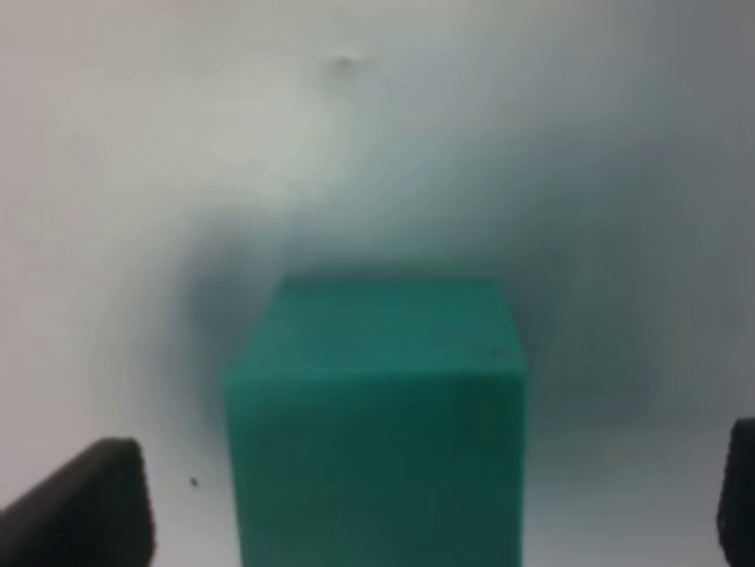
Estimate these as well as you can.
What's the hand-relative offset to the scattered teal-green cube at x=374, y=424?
Left by 0.3 inches; up by 0.6 inches; back by 0.4 inches.
